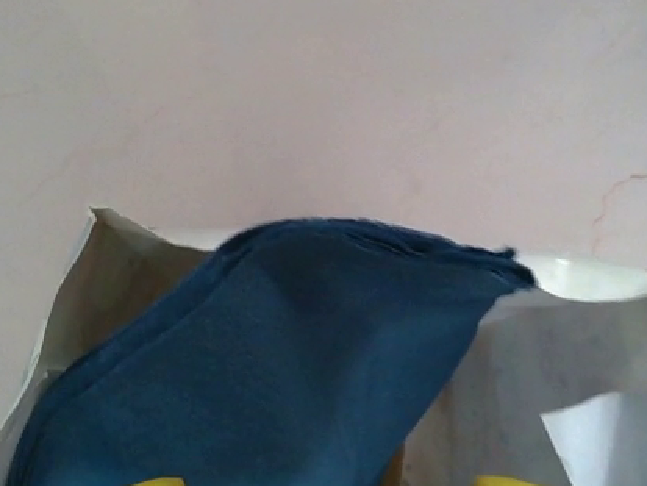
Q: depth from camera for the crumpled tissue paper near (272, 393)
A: 11.4cm or so.
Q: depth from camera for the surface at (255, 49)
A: 41.2cm or so.
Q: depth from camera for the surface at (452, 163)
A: 39.9cm or so.
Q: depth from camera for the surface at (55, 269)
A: 37.1cm or so.
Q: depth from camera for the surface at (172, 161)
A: 39.1cm or so.
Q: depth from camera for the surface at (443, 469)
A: 27.3cm or so.
